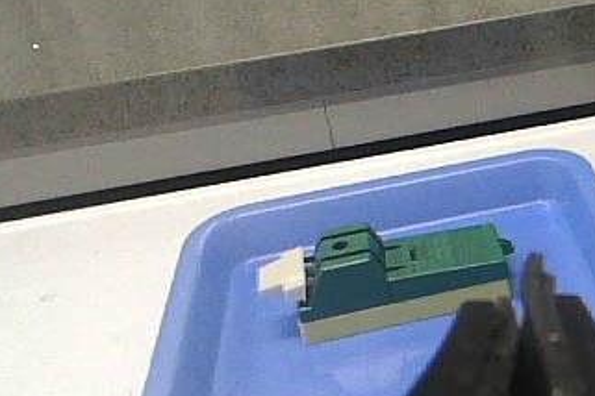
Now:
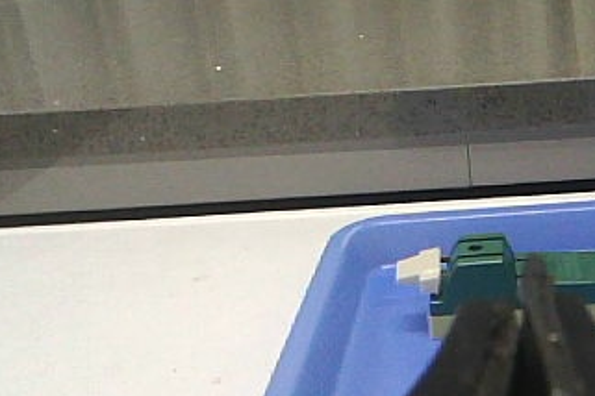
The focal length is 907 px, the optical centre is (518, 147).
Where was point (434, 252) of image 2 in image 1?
[297, 254]
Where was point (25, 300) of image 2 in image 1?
out of view
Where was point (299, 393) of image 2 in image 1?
out of view
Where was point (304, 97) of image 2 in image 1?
[135, 78]
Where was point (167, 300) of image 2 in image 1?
[13, 328]
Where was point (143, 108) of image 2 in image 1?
out of view
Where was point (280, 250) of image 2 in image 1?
[134, 250]
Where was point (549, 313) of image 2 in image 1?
on the gripper
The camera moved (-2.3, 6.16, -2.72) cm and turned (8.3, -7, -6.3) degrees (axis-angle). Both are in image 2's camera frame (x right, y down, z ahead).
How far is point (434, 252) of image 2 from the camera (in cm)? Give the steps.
In image 1: (297, 254)
Lens distortion: small
Corrected for the turn = (297, 254) rotated by (-8.3, 7, 6.3) degrees = (390, 367)
Disparity in y = 367 - 252 = 115 px
Pixels from centre = 367 - 147 = 220 px
Depth = (focal length * move down - pixels from centre * move ahead) / disparity = (907 * 6.16 - 220 * (-2.72)) / 115 = (5587.12 - (-598.4)) / 115 = 6185.52 / 115 = 53.8 cm
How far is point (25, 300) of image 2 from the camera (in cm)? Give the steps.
In image 1: out of view, so can't triangulate
Estimated depth: about 61.7 cm
